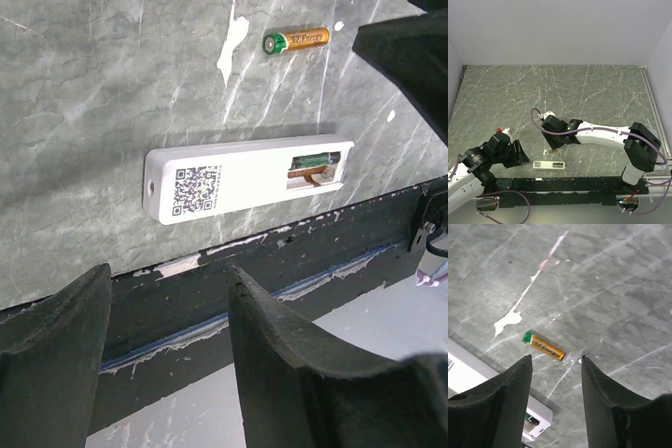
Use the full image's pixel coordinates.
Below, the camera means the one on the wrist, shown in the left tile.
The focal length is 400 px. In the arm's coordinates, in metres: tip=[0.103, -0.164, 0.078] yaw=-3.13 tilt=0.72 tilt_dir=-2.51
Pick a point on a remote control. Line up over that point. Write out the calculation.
Remote control: at (238, 183)
Spot straight below the gripper: (89, 204)
Gap right in the picture: about 0.077 m
Gap up in the picture: about 0.002 m
Picture right, in the arm's axes = (cos(yaw), sin(yaw)) = (cos(-3.13), sin(-3.13)) = (-1.000, -0.012)
Picture up, in the arm's axes = (-sin(yaw), cos(yaw)) = (0.012, -1.000)
Move = gap right * picture right + gap up * picture up = 0.077 * (-1.000, -0.012) + 0.002 * (0.012, -1.000) = (-0.077, -0.003) m
Target = tip + move = (0.103, -0.164) + (-0.077, -0.003) = (0.026, -0.167) m
Length of the move = sqrt((-0.077)^2 + (-0.003)^2) = 0.077 m
Already lined up (within 0.02 m)? 0.077 >= 0.02, so no
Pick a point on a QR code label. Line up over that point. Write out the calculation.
QR code label: at (197, 186)
Spot straight below the gripper: (89, 204)
Gap right in the picture: about 0.049 m
Gap up in the picture: about 0.006 m
Picture right, in the arm's axes = (cos(yaw), sin(yaw)) = (cos(-3.13), sin(-3.13)) = (-1.000, -0.012)
Picture up, in the arm's axes = (-sin(yaw), cos(yaw)) = (0.012, -1.000)
Move = gap right * picture right + gap up * picture up = 0.049 * (-1.000, -0.012) + 0.006 * (0.012, -1.000) = (-0.049, -0.007) m
Target = tip + move = (0.103, -0.164) + (-0.049, -0.007) = (0.054, -0.171) m
Length of the move = sqrt((-0.049)^2 + (-0.007)^2) = 0.049 m
Already lined up (within 0.02 m)? 0.049 >= 0.02, so no
